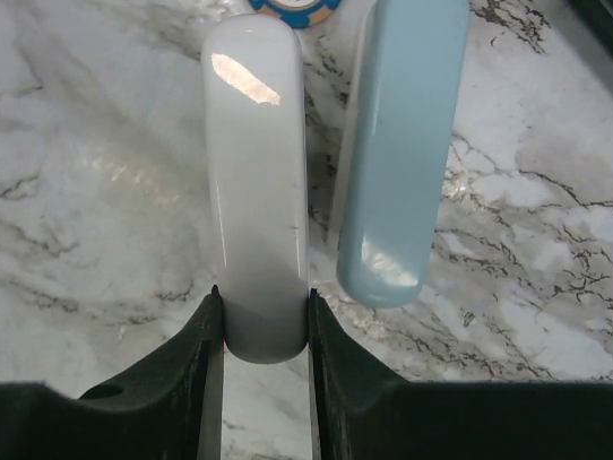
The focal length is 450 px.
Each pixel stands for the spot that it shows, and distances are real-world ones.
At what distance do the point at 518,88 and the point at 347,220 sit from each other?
9.3 cm

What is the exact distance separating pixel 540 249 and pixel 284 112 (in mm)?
144

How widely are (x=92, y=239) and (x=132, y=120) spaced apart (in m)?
0.054

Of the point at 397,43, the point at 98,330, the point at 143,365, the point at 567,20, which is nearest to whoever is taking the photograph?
the point at 143,365

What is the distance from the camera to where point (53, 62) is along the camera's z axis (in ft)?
0.537

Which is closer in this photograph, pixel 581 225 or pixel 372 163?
pixel 372 163

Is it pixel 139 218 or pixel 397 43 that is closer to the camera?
pixel 397 43

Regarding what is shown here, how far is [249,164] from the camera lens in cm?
12.3

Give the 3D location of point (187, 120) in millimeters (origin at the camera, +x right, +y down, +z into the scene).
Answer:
(-47, -43, 174)

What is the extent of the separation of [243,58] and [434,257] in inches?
4.92

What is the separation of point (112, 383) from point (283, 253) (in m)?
0.064

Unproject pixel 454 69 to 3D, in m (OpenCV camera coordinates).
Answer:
(0.044, -0.048, 0.137)

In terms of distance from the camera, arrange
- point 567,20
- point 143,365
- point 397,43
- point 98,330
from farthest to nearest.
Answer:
point 98,330
point 567,20
point 397,43
point 143,365

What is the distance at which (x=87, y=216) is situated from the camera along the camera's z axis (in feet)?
0.600

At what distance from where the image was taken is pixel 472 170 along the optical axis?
0.189m

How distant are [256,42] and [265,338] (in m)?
0.085

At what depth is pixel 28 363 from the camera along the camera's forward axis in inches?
7.99

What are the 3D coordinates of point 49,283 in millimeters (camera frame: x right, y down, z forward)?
(-115, 24, 191)

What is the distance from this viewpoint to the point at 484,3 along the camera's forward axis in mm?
169

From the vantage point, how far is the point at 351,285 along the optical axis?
149 millimetres

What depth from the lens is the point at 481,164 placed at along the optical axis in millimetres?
188

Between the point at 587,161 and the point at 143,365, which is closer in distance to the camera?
the point at 143,365

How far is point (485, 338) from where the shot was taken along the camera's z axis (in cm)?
21.6
